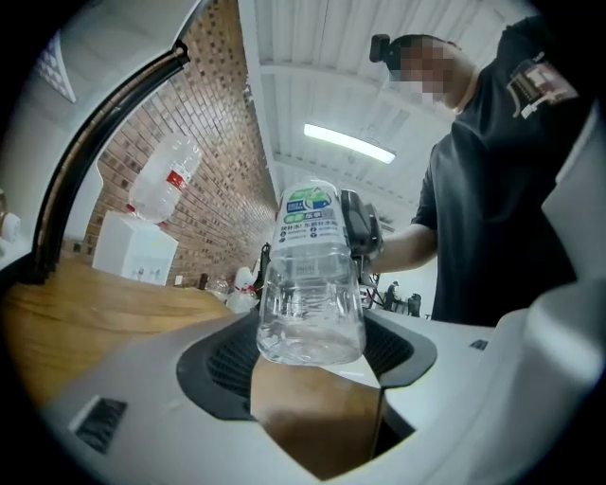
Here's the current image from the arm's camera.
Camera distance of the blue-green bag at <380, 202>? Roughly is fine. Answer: I don't see any blue-green bag in this image.
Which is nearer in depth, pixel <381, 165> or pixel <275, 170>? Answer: Pixel <381, 165>
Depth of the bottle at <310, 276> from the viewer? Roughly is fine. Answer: 0.1 meters
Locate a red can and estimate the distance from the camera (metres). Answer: I don't see a red can.
